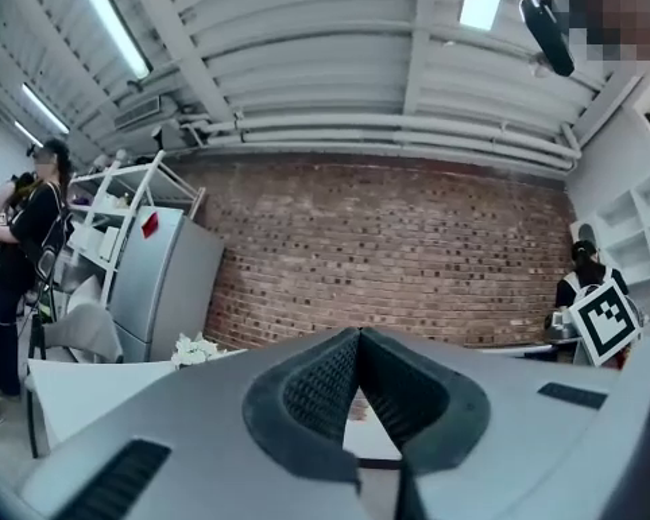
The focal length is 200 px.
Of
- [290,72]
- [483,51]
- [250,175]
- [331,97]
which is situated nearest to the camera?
[483,51]

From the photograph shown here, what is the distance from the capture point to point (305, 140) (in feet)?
5.538

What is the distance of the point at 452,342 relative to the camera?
125.4 cm

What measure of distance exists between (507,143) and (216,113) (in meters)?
2.893

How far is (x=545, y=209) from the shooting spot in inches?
49.80

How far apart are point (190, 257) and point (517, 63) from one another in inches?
113.90

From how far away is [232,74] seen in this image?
1.425m

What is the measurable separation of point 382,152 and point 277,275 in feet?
4.751

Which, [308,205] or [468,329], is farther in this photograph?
[308,205]

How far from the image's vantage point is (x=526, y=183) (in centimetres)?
136.1

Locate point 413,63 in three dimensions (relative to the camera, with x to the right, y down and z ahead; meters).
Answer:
(0.574, -1.357, 0.936)

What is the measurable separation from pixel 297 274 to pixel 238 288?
51.8 cm

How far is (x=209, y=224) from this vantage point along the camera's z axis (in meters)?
1.879

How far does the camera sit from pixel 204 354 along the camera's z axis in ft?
2.459

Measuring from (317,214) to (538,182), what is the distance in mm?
2329

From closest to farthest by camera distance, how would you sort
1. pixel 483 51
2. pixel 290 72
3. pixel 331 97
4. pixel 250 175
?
pixel 483 51, pixel 290 72, pixel 331 97, pixel 250 175

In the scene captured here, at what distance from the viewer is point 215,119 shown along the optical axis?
1765 millimetres

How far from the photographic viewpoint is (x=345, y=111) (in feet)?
5.476

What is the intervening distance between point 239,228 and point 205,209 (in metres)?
0.515

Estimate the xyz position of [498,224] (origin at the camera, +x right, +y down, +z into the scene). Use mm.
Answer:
(1472, -262, 1355)

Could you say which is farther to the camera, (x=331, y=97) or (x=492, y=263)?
(x=331, y=97)

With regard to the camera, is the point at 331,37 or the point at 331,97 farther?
the point at 331,97

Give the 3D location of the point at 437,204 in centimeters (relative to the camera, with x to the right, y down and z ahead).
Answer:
(94.4, -45.7, 150.6)
